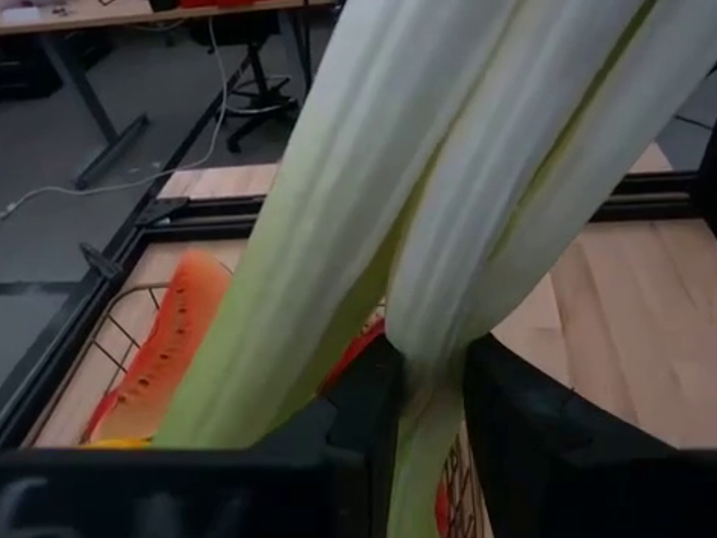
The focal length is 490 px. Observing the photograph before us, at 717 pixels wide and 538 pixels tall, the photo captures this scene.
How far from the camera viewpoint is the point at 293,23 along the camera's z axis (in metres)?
2.237

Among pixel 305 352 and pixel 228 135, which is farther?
pixel 228 135

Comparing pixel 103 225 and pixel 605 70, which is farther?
pixel 103 225

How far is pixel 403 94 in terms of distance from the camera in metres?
0.079

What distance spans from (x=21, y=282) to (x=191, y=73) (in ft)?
6.636

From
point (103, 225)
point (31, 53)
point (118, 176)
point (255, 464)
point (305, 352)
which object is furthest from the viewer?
point (31, 53)

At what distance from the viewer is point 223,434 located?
10.5 centimetres

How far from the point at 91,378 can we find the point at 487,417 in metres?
0.551

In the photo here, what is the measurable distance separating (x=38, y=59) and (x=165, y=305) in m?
4.293

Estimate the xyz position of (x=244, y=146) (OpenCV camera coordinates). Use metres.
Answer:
(-0.598, -0.651, 2.653)

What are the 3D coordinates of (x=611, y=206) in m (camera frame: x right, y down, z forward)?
(0.317, -0.078, 0.592)

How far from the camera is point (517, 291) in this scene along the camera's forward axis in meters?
0.095

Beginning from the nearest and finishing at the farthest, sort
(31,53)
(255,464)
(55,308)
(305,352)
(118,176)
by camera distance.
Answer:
1. (255,464)
2. (305,352)
3. (55,308)
4. (118,176)
5. (31,53)

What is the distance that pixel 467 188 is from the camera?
82mm

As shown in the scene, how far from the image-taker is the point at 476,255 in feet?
0.282

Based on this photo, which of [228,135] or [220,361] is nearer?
[220,361]

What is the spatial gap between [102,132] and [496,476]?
127.89 inches

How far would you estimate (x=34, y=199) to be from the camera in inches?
104.03

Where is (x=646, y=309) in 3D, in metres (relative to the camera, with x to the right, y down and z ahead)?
(0.298, 0.042, 0.486)

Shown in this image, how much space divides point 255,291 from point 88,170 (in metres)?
3.029

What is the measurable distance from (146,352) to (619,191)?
1.879ft

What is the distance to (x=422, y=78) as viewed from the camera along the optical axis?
0.255 ft

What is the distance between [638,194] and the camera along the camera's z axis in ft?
1.975
